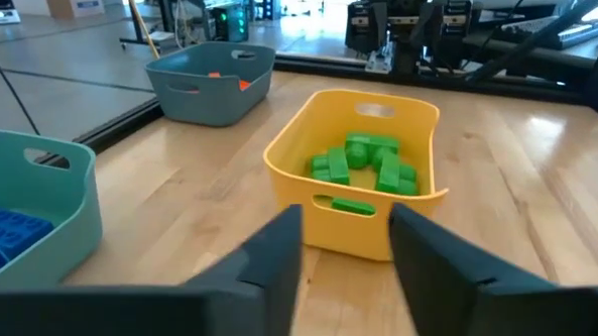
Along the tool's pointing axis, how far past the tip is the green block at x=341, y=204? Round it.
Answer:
Around 14 cm forward.
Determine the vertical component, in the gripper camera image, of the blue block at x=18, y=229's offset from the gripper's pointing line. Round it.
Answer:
That's 8 cm down, gripper frame.
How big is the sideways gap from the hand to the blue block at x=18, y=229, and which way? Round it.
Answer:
Best guess: 24 cm to the left.
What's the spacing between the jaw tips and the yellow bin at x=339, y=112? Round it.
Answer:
Close to 31 cm.
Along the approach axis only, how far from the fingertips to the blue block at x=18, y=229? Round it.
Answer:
Still 12 cm.
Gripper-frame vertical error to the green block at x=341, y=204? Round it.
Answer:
Move 6 cm down.
